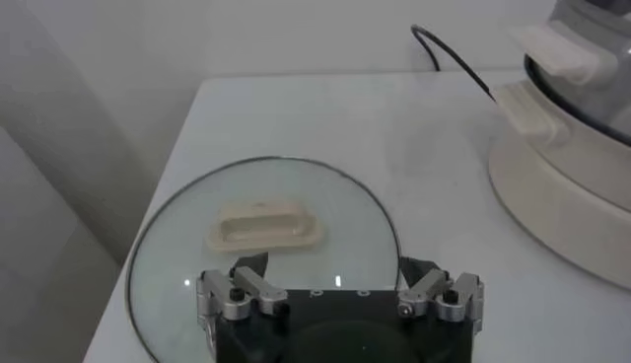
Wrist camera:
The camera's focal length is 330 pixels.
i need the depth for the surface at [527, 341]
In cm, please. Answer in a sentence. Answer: In camera coordinates, the surface at [527, 341] has a depth of 27.3 centimeters.
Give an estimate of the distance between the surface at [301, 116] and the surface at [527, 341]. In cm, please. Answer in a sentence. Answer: In the real scene, the surface at [301, 116] and the surface at [527, 341] are separated by 39.2 centimeters, point to point.
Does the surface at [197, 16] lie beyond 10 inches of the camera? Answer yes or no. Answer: yes
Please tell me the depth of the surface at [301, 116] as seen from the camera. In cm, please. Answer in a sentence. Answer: The camera sees the surface at [301, 116] at a depth of 50.8 centimeters.
